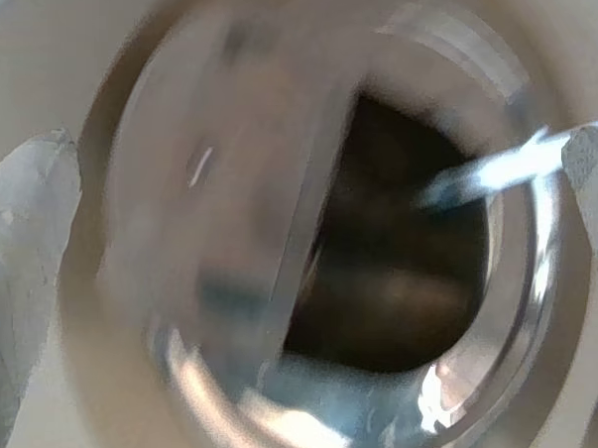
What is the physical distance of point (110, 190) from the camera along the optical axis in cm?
24.3

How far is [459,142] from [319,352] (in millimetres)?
129

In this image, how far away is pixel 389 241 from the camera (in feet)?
1.033

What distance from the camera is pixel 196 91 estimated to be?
24.8 cm

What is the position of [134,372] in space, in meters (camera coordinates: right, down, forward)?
(-0.065, 0.058, 0.255)

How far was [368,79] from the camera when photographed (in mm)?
299

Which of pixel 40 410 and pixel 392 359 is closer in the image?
pixel 40 410

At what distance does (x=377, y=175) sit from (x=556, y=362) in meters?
0.164

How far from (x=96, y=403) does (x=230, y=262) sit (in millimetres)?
76

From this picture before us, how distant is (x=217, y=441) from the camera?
0.276 meters

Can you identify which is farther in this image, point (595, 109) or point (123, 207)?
point (595, 109)

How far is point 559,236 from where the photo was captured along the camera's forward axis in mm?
370

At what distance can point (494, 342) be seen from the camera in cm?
35.2

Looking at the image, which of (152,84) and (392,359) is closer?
(152,84)

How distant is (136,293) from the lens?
0.252 metres

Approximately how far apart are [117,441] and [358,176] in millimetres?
154

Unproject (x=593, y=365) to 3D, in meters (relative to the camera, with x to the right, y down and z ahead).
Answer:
(0.175, 0.084, 0.397)
